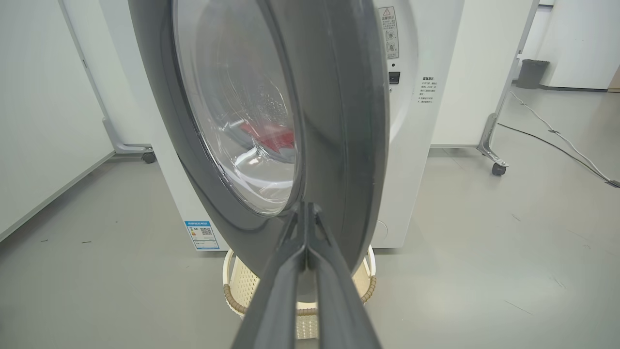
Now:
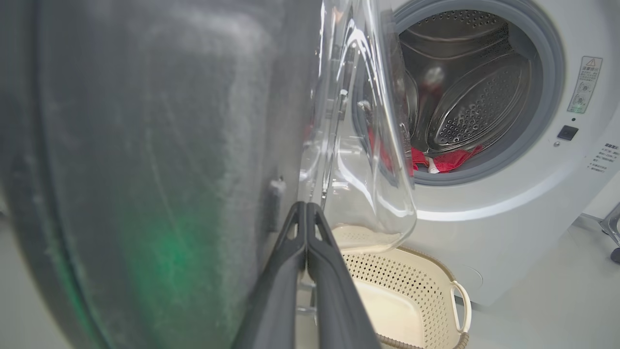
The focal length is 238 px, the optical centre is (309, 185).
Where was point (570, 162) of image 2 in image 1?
[406, 102]
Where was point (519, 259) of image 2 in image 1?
[405, 197]
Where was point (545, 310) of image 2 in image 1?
[449, 233]
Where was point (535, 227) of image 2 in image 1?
[404, 166]
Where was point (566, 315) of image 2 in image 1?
[467, 230]
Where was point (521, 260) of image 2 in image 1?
[407, 198]
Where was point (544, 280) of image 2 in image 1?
[444, 209]
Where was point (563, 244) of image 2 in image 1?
[454, 173]
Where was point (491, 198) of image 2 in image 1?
hidden
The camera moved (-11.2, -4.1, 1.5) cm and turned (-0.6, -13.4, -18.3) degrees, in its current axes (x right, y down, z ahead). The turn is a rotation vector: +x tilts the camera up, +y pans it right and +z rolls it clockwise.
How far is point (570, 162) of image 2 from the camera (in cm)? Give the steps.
Match in image 1: (406, 102)
Lens distortion: too large to triangulate
Depth by eye ≈ 36.8 cm
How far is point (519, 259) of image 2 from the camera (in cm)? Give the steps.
Match in image 1: (405, 197)
Lens distortion: too large to triangulate
Depth by eye ≈ 48.1 cm
